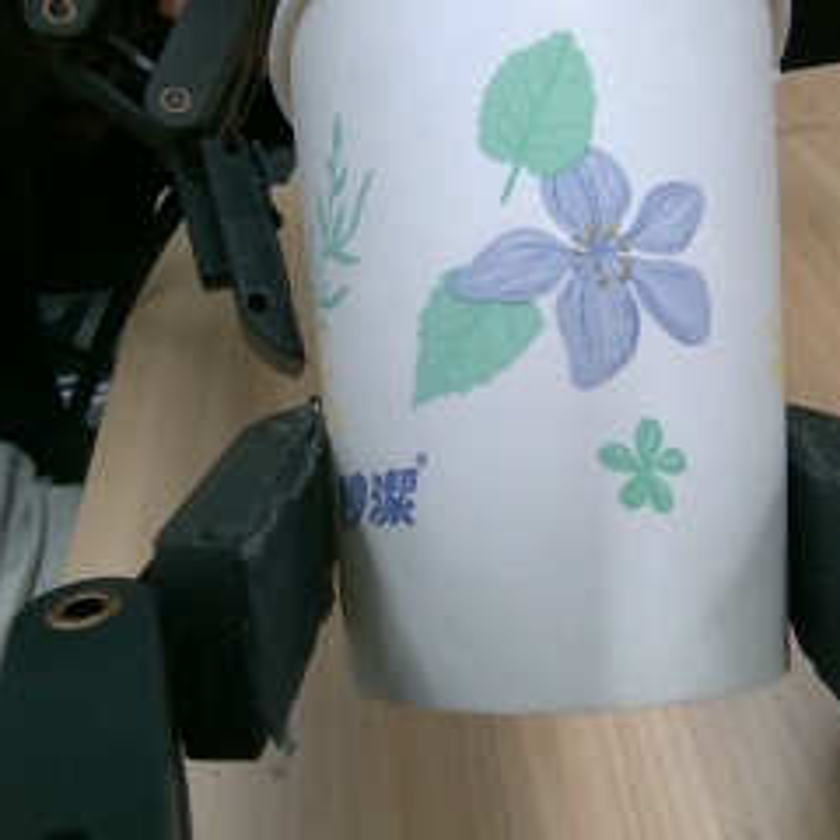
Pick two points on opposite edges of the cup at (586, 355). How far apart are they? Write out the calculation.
True span ≈ 5.1 cm
Opposite edges: (320, 355), (778, 355)
Span in pixels = 778 - 320 = 458 px
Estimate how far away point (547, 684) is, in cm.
7.5
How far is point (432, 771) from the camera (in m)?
0.22
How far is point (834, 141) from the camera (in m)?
0.43
